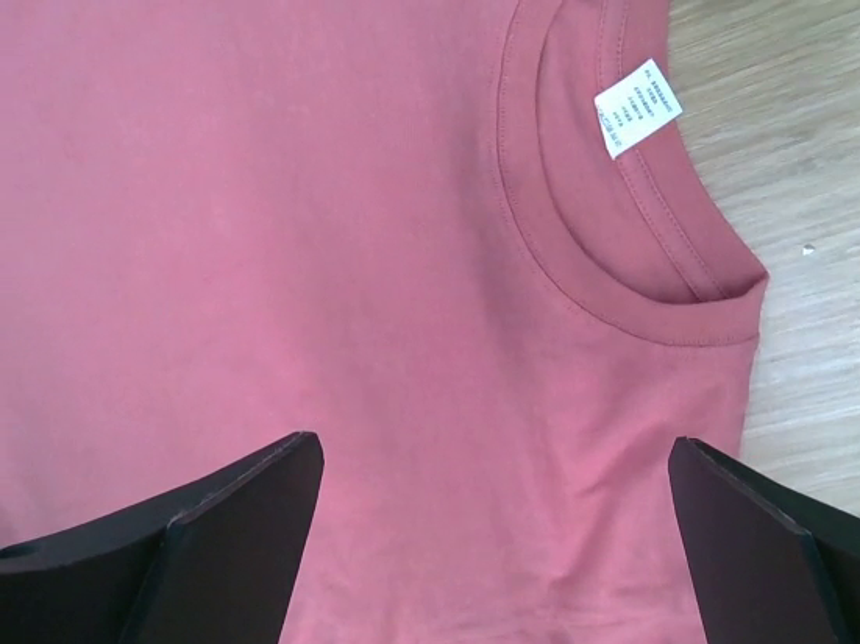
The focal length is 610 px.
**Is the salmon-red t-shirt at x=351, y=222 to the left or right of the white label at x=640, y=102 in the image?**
left

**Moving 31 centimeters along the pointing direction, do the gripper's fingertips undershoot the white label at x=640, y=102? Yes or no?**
no

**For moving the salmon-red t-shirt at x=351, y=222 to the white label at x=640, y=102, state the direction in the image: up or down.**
up

